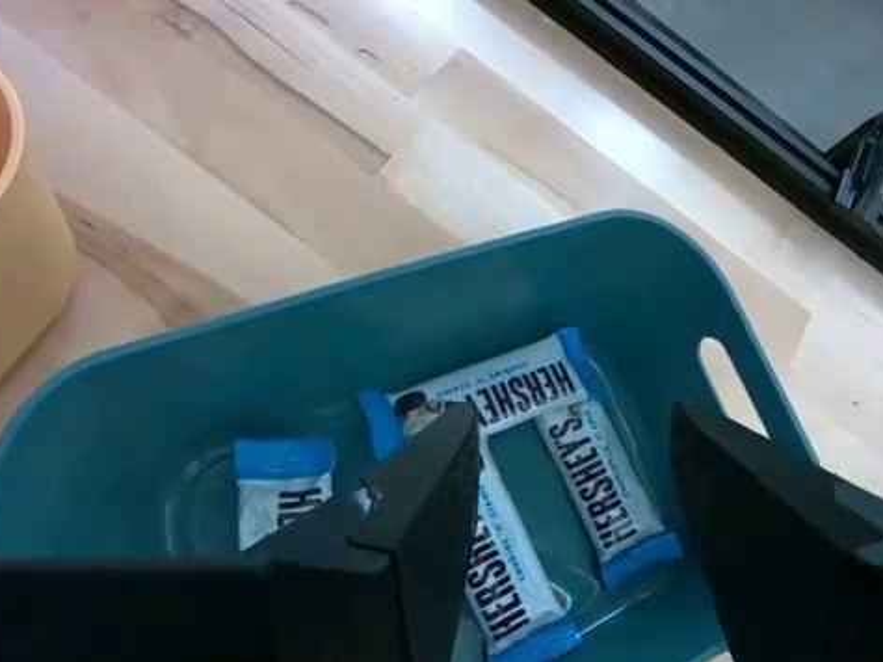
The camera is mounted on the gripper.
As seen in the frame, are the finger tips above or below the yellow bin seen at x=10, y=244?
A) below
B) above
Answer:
A) below
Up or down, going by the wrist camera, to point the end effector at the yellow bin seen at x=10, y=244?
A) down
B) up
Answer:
B) up
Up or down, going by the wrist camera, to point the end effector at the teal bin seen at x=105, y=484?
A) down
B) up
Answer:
A) down
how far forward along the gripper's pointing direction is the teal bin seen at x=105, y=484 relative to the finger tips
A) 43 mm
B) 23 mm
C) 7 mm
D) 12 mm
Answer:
A) 43 mm
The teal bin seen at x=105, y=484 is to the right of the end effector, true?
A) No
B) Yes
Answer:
A) No
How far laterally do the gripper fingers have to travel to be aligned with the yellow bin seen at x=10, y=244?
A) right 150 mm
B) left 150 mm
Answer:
B) left 150 mm
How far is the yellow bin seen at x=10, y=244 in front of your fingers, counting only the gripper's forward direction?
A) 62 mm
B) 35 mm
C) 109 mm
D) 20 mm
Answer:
A) 62 mm
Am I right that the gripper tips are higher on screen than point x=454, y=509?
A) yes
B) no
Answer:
A) yes
